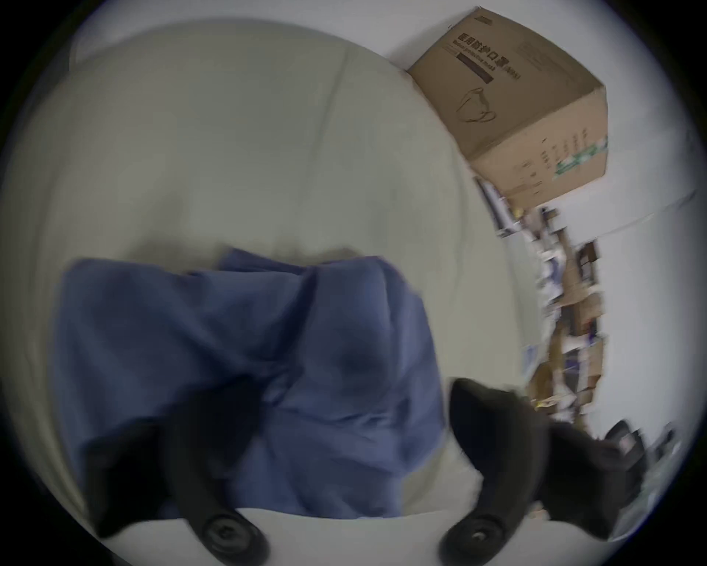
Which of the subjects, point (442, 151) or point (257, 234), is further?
point (442, 151)

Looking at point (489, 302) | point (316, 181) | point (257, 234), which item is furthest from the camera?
point (489, 302)

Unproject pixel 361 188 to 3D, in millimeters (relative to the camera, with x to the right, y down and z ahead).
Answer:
(7, -93, 189)

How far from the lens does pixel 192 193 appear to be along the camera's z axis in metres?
0.11

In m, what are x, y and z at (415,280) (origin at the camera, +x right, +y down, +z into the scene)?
(0.061, -0.004, 0.201)

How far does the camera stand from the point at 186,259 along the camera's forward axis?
0.10 metres

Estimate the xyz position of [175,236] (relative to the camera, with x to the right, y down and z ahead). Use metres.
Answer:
(-0.111, -0.030, 0.097)

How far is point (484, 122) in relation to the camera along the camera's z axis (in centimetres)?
36.4

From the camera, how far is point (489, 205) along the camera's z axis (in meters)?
0.42

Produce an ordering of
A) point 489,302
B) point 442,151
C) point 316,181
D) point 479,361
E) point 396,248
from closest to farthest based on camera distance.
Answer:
point 316,181, point 396,248, point 479,361, point 489,302, point 442,151

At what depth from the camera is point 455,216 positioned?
0.950ft

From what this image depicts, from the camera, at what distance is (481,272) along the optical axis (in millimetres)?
301

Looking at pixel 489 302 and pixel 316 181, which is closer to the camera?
pixel 316 181

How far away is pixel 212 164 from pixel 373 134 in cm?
20.4

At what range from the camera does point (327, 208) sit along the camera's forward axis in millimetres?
163

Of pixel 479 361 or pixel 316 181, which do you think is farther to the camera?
pixel 479 361

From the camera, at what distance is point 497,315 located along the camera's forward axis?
315 millimetres

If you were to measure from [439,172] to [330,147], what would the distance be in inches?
8.33

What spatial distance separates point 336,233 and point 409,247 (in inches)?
3.28

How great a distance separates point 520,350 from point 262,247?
0.55 m

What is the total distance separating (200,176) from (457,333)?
0.30 meters

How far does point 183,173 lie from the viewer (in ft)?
0.34

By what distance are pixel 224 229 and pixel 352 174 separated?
0.13 m
